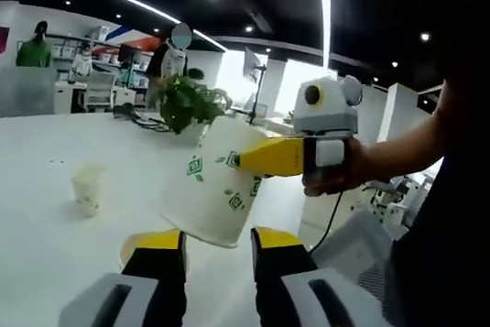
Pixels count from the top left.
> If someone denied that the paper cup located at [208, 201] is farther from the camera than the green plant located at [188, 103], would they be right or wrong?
Right.
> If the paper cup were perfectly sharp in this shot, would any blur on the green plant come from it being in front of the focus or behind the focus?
Behind the focus.
